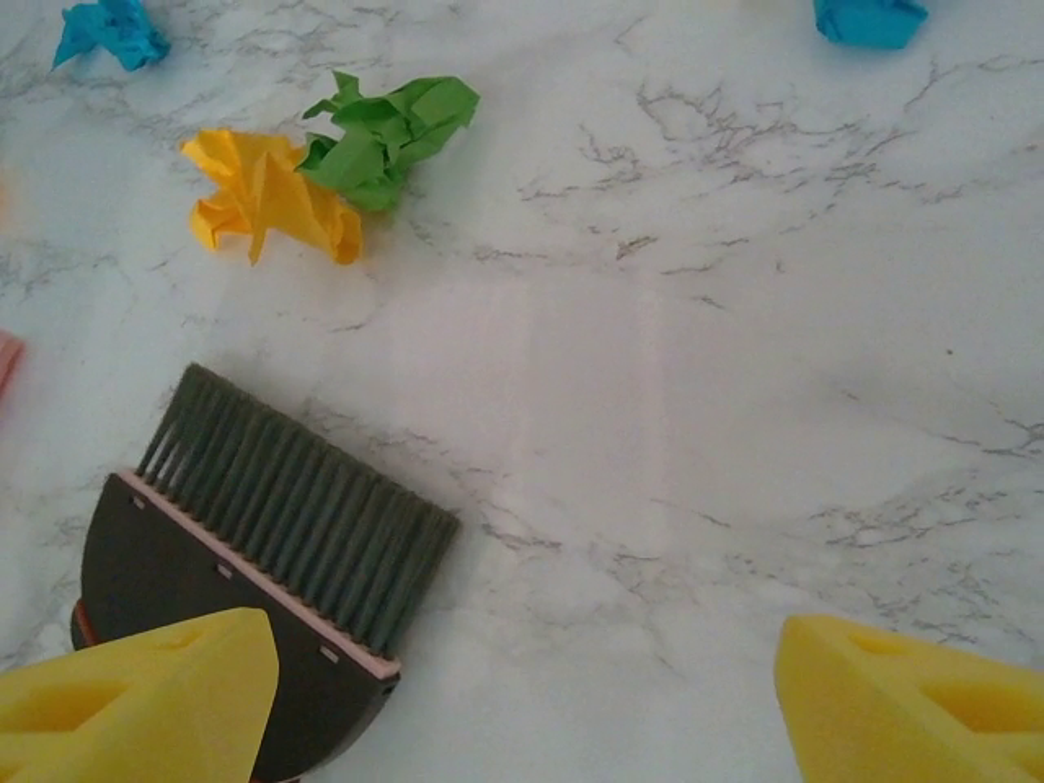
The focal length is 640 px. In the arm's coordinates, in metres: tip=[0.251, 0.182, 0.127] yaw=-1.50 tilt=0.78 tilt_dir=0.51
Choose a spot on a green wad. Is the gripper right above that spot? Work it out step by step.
Green wad: at (389, 132)
Spot straight below the gripper: (672, 605)
Offset right in the image ≈ -0.089 m
Offset up in the image ≈ 0.168 m
Image right, in the arm's axes = (cos(yaw), sin(yaw)) = (cos(-1.50), sin(-1.50)) = (0.071, -0.997)
Image up, in the arm's axes = (-sin(yaw), cos(yaw)) = (0.997, 0.071)
Move = offset right × image right + offset up × image up = -0.089 × (0.071, -0.997) + 0.168 × (0.997, 0.071) = (0.161, 0.101) m
New position = tip + move = (0.251, 0.182) + (0.161, 0.101) = (0.412, 0.283) m
Distance to move = √(0.161² + 0.101²) = 0.190 m
Lined up (within 0.02 m)? 0.190 ≥ 0.02, so no
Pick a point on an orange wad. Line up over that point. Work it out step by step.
Orange wad: at (269, 196)
Spot straight below the gripper: (672, 605)
Offset right in the image ≈ -0.147 m
Offset up in the image ≈ 0.157 m
Image right, in the arm's axes = (cos(yaw), sin(yaw)) = (cos(-1.50), sin(-1.50)) = (0.071, -0.997)
Image up, in the arm's axes = (-sin(yaw), cos(yaw)) = (0.997, 0.071)
Move = offset right × image right + offset up × image up = -0.147 × (0.071, -0.997) + 0.157 × (0.997, 0.071) = (0.146, 0.158) m
New position = tip + move = (0.251, 0.182) + (0.146, 0.158) = (0.397, 0.340) m
Distance to move = √(0.146² + 0.158²) = 0.215 m
Lined up to begin with (within 0.02 m)? 0.215 ≥ 0.02, so no
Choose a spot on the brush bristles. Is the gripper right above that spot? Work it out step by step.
Brush bristles: at (286, 522)
Spot straight below the gripper: (672, 605)
Offset right in the image ≈ -0.133 m
Offset up in the image ≈ 0.027 m
Image right, in the arm's axes = (cos(yaw), sin(yaw)) = (cos(-1.50), sin(-1.50)) = (0.071, -0.997)
Image up, in the arm's axes = (-sin(yaw), cos(yaw)) = (0.997, 0.071)
Move = offset right × image right + offset up × image up = -0.133 × (0.071, -0.997) + 0.027 × (0.997, 0.071) = (0.017, 0.135) m
New position = tip + move = (0.251, 0.182) + (0.017, 0.135) = (0.268, 0.317) m
Distance to move = √(0.017² + 0.135²) = 0.136 m
Lined up (within 0.02 m)? 0.136 ≥ 0.02, so no
